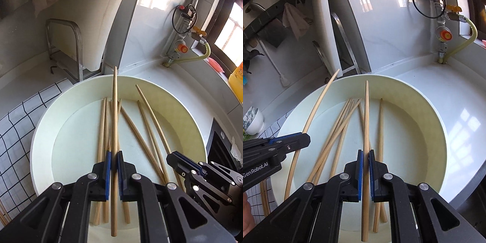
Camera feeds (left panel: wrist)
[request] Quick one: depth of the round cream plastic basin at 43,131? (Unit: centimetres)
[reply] 13.4 centimetres.
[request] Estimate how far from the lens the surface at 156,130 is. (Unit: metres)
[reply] 0.233 metres.
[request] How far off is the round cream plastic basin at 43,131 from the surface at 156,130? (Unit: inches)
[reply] 8.2 inches.
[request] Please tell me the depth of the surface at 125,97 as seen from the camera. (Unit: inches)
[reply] 9.7 inches.
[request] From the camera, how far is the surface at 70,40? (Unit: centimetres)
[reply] 18.2 centimetres.
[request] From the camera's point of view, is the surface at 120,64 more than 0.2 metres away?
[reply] Yes.
